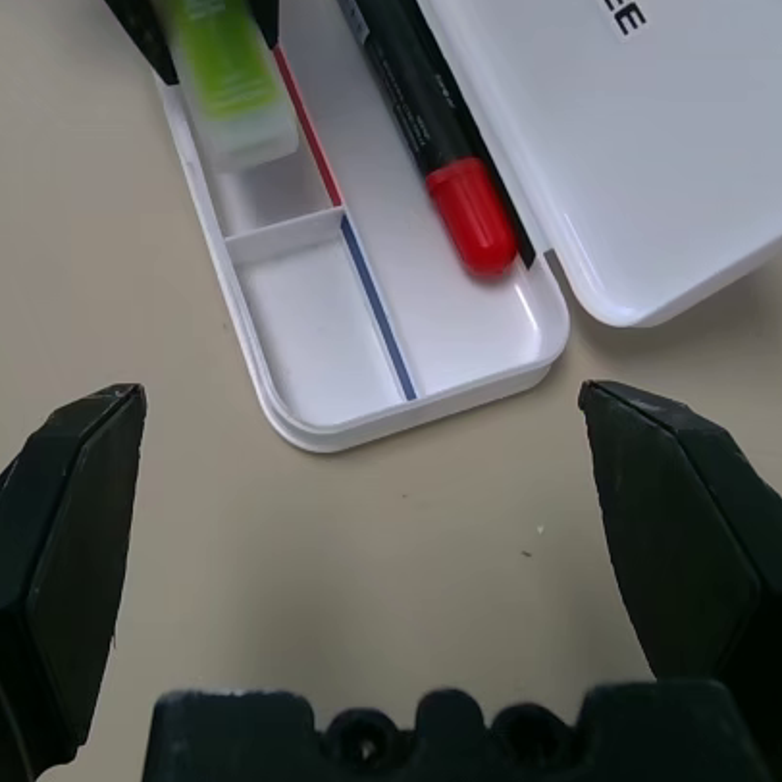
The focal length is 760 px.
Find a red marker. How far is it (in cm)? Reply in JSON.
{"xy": [461, 189], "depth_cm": 22.0}
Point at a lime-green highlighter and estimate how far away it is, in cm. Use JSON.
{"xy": [243, 116], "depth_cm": 20.2}
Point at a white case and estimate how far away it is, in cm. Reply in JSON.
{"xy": [678, 147], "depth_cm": 18.4}
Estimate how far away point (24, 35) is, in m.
0.253
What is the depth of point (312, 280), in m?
0.221
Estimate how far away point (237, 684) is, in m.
0.187
